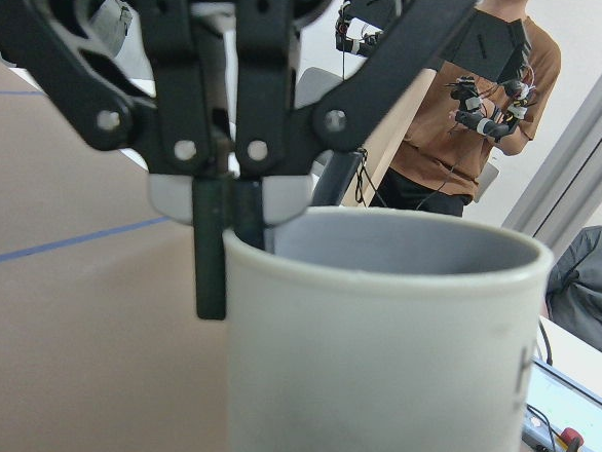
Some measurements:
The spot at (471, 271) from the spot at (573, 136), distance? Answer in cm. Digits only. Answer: 35.5
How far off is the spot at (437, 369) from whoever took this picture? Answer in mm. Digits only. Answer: 90
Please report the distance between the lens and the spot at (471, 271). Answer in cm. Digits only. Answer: 14.5
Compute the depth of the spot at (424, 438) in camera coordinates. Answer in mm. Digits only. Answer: 94
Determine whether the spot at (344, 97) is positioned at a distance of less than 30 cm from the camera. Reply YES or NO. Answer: YES
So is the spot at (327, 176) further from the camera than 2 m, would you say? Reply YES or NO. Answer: NO
